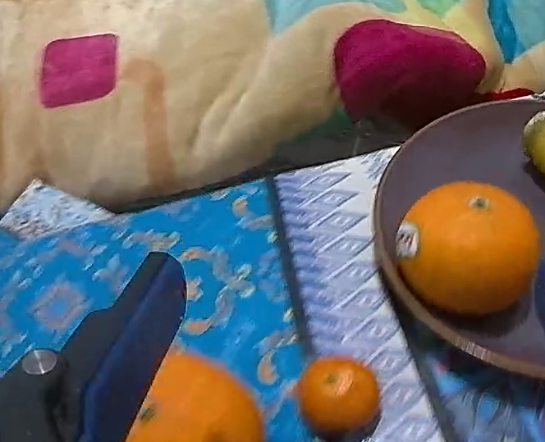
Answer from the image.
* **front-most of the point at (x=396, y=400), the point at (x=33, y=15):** The point at (x=396, y=400)
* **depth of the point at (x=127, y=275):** 27.4 centimeters
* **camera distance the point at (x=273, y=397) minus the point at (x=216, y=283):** -4.7 centimeters
